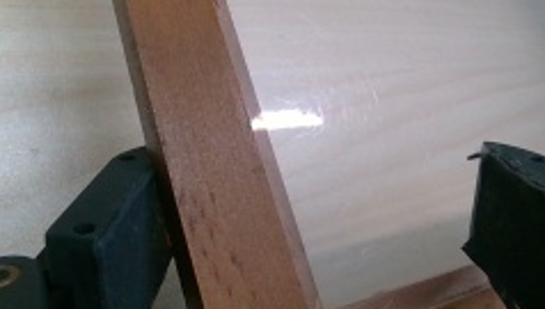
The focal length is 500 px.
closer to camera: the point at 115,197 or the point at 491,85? The point at 115,197
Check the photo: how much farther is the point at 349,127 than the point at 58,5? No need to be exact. 29 millimeters
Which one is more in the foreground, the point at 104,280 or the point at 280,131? The point at 104,280
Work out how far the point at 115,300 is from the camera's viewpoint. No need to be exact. 67 millimeters
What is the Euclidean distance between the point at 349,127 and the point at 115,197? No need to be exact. 108 millimeters
